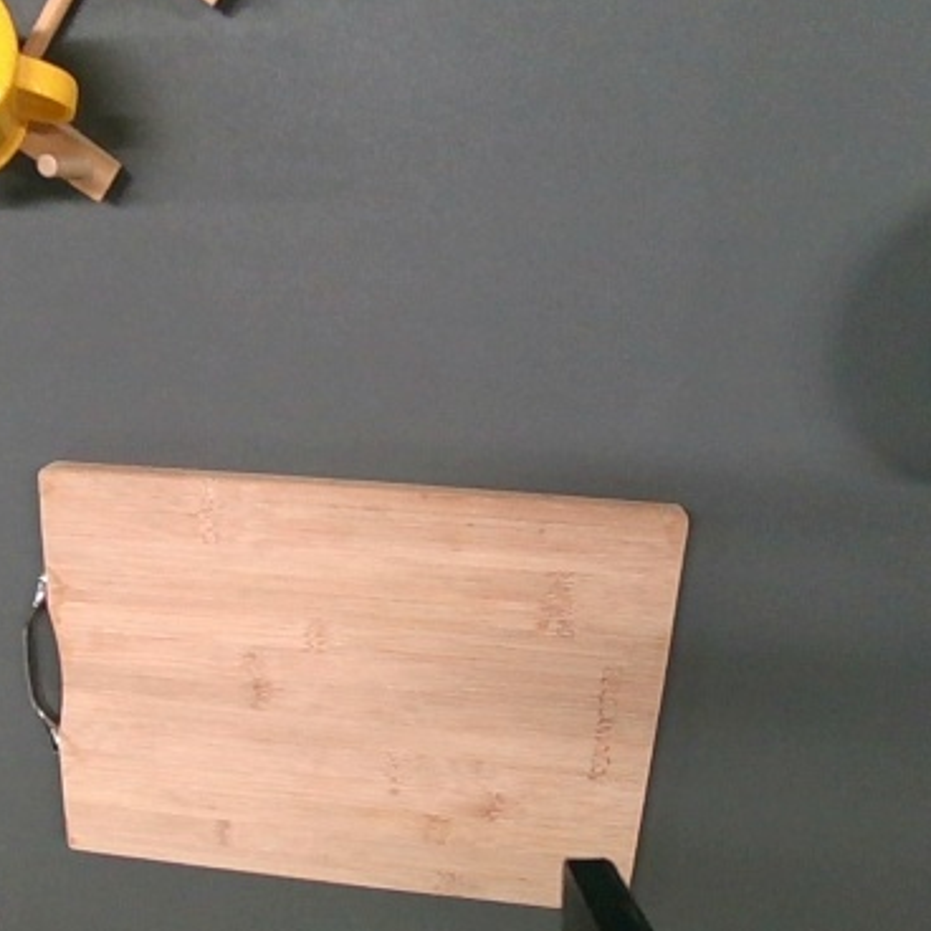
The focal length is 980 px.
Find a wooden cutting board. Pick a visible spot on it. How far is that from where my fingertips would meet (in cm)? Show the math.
Where the fingertips would meet: at (280, 925), depth ≈ 16.4 cm
Wooden cutting board: at (357, 681), depth ≈ 52.6 cm
Forward = object depth - fingertip depth = 52.6 - 16.4 = 36.2 cm
Right of the fingertips ≈ 1.9 cm
Down from the fingertips ≈ 0.6 cm
Straight-line distance = √(forward² + right² + down²) = √(36.2² + 1.9² + 0.6²) = 36.3 cm
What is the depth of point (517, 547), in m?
0.489
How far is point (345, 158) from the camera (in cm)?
45.3
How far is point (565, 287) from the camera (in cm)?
45.9
